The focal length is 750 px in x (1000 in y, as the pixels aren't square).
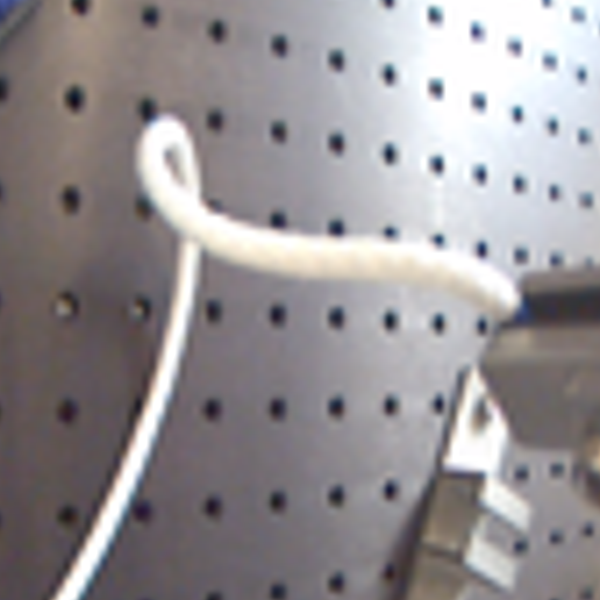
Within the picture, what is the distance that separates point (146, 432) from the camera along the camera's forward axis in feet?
0.759

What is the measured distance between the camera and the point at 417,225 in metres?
0.301

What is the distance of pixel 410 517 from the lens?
0.954 feet

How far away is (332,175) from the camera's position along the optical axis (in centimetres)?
28.1

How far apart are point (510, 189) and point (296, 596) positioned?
0.167 meters

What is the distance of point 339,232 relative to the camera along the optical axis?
0.288m

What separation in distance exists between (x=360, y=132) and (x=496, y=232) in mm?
77

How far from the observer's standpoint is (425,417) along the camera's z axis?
297 mm

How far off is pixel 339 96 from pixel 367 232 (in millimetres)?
41

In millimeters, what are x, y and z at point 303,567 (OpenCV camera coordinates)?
(1, 73, 265)

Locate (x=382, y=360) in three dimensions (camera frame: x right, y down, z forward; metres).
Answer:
(0.032, 0.018, 0.288)

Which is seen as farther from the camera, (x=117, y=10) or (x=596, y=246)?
(x=596, y=246)

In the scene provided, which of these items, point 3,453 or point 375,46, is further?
point 375,46

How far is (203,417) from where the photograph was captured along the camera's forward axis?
250 mm

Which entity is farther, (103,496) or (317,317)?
(317,317)

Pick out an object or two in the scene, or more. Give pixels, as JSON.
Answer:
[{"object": "cable", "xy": [289, 260]}]

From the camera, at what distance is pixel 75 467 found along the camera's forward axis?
0.744ft

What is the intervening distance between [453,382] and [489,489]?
43mm
